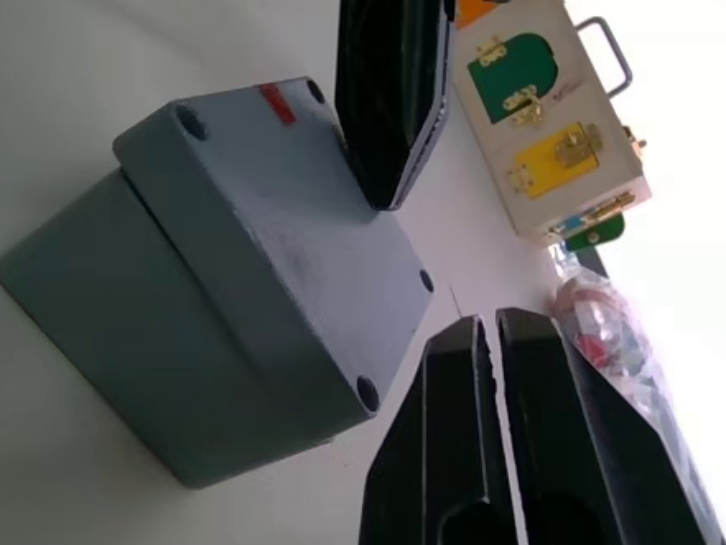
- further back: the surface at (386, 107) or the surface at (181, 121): the surface at (386, 107)
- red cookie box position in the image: can't see any red cookie box
